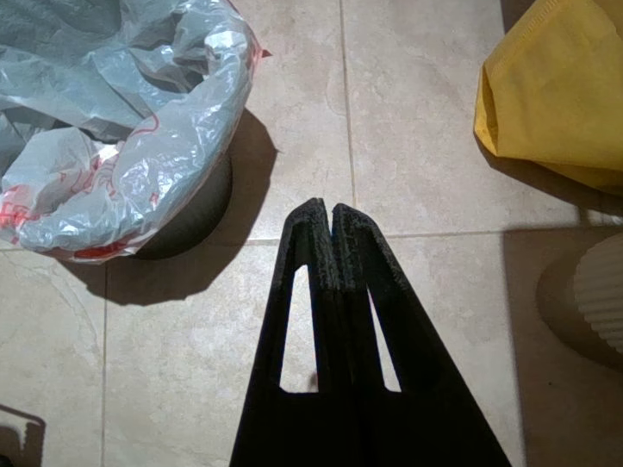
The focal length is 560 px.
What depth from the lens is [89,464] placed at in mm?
614

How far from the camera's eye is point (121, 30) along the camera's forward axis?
0.526 m

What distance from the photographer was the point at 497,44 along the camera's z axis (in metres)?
0.681

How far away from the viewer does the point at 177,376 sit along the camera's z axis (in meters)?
0.638

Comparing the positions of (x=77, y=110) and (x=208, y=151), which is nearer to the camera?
(x=208, y=151)

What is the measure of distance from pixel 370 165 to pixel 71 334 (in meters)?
0.420

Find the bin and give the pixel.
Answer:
[199,206]

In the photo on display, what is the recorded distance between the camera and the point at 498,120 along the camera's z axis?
66.1 cm

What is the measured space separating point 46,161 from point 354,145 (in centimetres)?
36.8

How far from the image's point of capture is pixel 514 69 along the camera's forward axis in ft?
2.020

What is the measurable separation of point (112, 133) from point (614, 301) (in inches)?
20.77

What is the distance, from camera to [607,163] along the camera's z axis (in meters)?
0.580

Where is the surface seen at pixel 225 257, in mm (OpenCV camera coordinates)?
(-107, 28, 667)

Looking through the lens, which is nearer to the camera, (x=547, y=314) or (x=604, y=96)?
(x=604, y=96)

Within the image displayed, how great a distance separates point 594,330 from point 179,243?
460 millimetres

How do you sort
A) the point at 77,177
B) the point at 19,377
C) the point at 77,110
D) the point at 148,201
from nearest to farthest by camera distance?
the point at 148,201, the point at 77,177, the point at 77,110, the point at 19,377

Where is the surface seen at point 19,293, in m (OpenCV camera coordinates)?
(-0.356, 0.072, 0.647)

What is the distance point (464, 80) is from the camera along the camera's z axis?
720 mm
